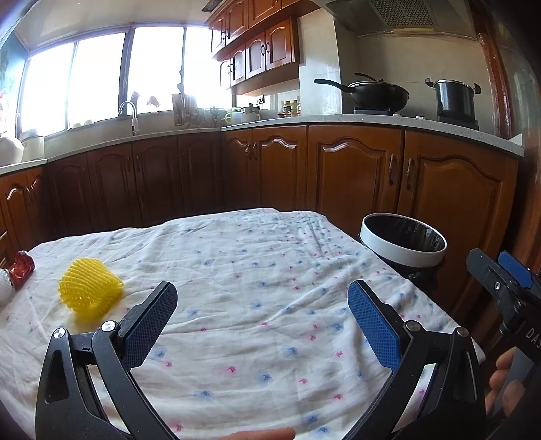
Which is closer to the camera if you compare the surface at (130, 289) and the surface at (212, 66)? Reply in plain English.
Of the two, the surface at (130, 289) and the surface at (212, 66), the one nearest the camera is the surface at (130, 289).
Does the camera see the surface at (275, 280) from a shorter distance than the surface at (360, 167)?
yes
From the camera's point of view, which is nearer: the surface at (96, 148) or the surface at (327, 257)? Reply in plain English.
Of the surface at (96, 148) and the surface at (327, 257), the camera is closer to the surface at (327, 257).
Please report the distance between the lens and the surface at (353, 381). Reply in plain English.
The surface at (353, 381) is at a depth of 131 mm.
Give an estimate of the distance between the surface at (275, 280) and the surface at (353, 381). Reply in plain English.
The surface at (275, 280) and the surface at (353, 381) sit about 175 mm from each other.
